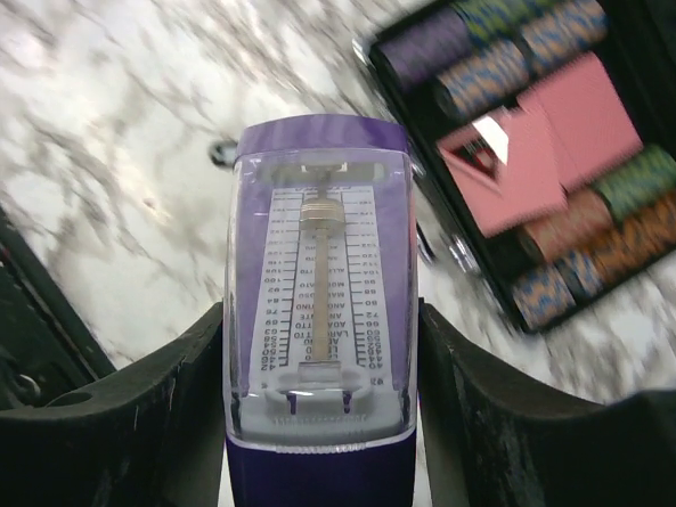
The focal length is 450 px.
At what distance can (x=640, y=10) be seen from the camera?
0.36m

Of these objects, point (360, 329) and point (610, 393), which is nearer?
point (360, 329)

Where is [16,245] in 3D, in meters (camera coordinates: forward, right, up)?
(0.396, -0.283, 0.007)

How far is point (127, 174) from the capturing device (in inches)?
15.45

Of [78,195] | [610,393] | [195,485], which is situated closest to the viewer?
[195,485]

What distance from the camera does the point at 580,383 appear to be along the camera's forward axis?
16.84 inches

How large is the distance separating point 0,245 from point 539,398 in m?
0.46

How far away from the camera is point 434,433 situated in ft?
0.35

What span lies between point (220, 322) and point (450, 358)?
0.07 metres

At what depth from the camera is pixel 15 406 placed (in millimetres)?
395

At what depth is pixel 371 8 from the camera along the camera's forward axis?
1.278 ft

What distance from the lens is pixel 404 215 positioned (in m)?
0.12

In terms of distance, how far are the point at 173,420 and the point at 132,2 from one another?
1.349ft

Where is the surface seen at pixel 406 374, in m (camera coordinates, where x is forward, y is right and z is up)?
(0.103, 0.016, -0.028)

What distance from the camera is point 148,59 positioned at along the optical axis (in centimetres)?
38.5

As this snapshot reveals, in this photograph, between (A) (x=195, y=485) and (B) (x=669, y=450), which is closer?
(B) (x=669, y=450)

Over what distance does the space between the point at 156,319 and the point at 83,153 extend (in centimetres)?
15.8

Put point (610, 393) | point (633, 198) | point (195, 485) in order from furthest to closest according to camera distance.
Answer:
point (610, 393) > point (633, 198) > point (195, 485)

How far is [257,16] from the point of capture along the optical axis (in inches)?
15.19

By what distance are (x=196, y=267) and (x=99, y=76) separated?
7.16 inches

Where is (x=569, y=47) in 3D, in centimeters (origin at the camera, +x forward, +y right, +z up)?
(35.9, 18.9, 16.9)

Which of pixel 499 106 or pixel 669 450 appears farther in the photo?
pixel 499 106

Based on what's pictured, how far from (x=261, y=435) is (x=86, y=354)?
376 millimetres
